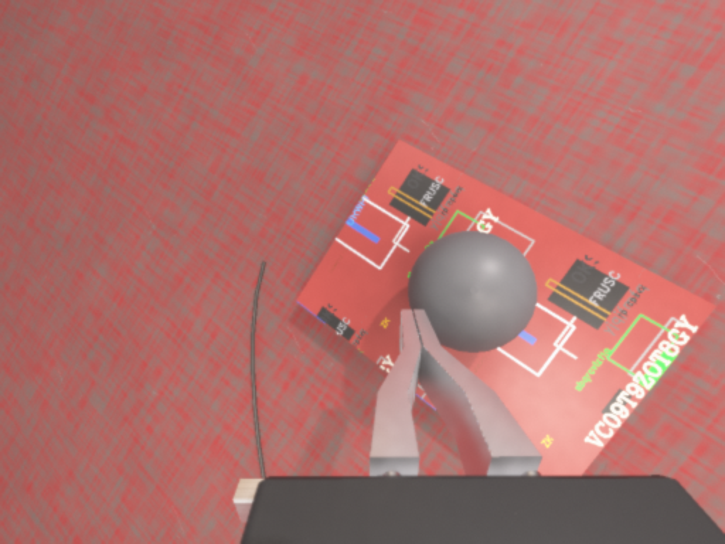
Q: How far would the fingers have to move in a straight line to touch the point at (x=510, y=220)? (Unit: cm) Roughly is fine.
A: 10 centimetres
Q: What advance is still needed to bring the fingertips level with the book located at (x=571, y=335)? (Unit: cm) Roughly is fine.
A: 2 centimetres
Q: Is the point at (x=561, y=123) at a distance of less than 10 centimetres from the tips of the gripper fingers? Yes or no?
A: no
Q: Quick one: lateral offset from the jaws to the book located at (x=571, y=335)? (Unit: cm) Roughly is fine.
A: 10 centimetres to the right
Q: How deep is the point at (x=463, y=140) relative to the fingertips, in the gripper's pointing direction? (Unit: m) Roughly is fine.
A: 0.12 metres
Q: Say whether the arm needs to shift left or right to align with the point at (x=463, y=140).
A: right
